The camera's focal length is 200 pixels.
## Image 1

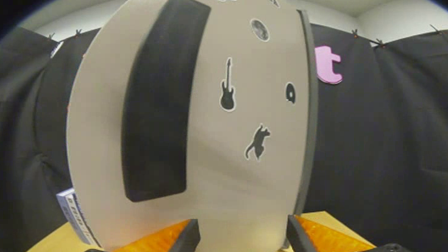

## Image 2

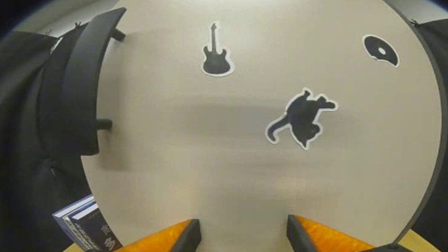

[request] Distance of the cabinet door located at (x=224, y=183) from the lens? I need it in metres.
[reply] 0.148 meters
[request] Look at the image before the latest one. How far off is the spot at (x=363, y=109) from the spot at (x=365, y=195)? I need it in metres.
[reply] 0.560 meters
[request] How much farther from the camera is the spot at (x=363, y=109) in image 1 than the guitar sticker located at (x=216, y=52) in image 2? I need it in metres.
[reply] 0.784 meters
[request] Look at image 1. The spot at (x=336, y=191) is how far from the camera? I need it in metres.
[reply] 0.880 meters
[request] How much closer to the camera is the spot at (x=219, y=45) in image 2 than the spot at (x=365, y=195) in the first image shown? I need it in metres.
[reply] 0.713 meters
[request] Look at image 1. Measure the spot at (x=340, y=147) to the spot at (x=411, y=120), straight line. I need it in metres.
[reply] 0.534 meters
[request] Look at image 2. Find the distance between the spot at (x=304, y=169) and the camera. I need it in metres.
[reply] 0.144 meters
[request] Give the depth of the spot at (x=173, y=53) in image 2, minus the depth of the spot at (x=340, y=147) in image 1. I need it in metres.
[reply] -0.761 meters
